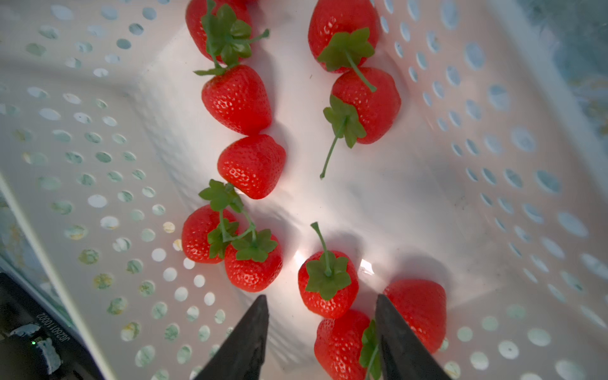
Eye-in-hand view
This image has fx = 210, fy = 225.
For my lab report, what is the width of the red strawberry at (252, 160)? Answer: I'd say 38 millimeters.
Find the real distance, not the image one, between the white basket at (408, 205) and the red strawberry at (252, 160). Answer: Somewhere around 109 millimeters.
